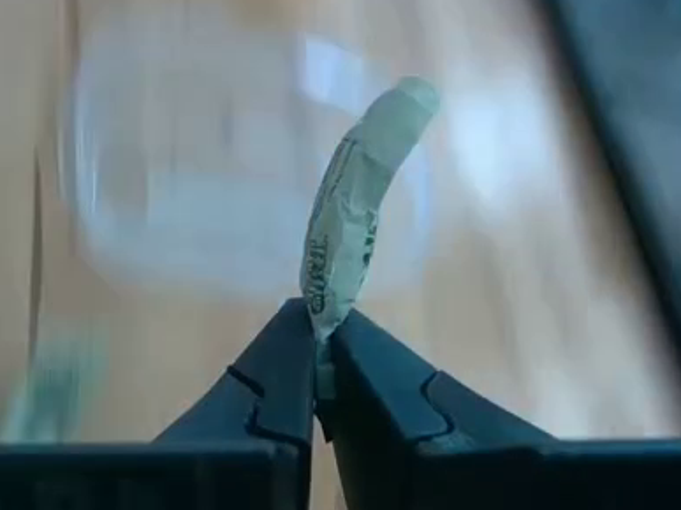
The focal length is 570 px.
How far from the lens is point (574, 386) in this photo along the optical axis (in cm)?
32.5

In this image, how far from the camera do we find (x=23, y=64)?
0.226m

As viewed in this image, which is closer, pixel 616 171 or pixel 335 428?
pixel 335 428

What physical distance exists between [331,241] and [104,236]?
153 mm

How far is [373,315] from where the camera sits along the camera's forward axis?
273 mm

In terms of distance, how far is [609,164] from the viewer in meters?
0.440

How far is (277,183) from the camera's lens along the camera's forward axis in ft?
0.894

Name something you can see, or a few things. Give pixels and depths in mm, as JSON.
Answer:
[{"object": "sachet", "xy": [321, 301], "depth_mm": 95}]

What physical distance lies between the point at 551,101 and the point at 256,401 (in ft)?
1.388

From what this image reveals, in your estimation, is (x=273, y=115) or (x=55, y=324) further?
(x=273, y=115)

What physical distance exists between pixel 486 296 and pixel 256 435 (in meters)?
0.271

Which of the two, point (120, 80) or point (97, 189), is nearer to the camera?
point (97, 189)

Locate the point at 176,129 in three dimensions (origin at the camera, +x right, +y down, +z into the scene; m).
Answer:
(-0.075, -0.057, 0.255)

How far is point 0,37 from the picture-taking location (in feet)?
0.738

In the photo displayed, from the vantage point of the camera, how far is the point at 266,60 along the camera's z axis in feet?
0.991

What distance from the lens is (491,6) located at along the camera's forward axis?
449mm

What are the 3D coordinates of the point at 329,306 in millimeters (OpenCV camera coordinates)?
(-2, 8, 94)

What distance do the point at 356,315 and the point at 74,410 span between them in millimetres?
136
